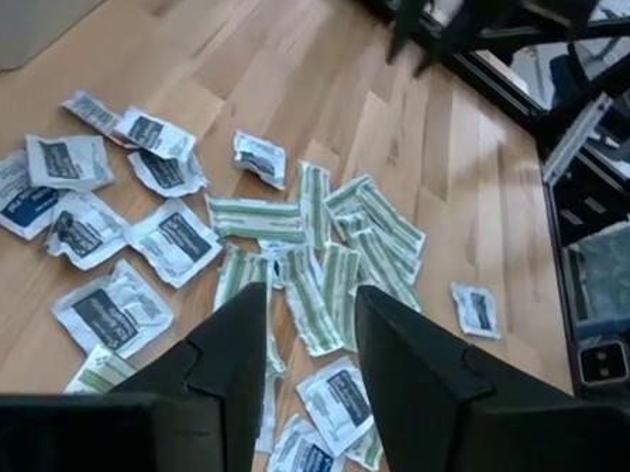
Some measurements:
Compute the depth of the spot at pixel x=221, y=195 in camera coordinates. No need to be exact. Around 35 centimeters
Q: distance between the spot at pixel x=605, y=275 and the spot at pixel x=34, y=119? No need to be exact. Around 282 centimeters
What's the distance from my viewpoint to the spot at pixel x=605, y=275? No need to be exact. Around 252 centimeters
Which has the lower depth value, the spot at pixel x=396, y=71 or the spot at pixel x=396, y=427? The spot at pixel x=396, y=427
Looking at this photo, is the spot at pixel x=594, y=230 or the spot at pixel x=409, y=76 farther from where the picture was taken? The spot at pixel x=594, y=230
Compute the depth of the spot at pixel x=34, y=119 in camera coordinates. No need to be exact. Around 29 centimeters
